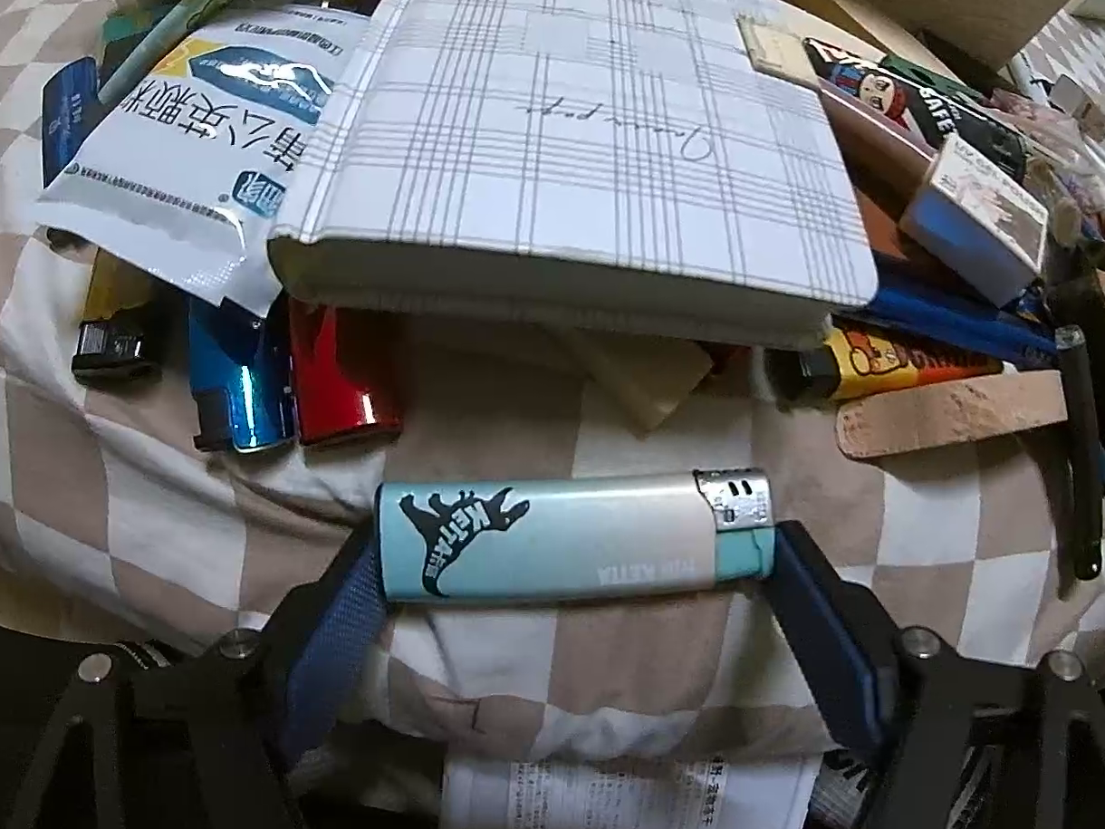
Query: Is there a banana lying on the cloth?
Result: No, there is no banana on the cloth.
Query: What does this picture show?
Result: A gripper's two jaws are on either side of a lighter on a checked cloth, with a plaid-covered book, more lighters, packets and other small items around it.
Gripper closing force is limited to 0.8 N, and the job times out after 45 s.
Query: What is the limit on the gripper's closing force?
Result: 0.8 N
Query: I'm about to grab the pale blue dinosaur lighter at (x=570, y=539). How wide is it, in mm? A rough figure will do. Number only.
Result: 24
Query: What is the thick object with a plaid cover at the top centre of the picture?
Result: It is a book or notebook.
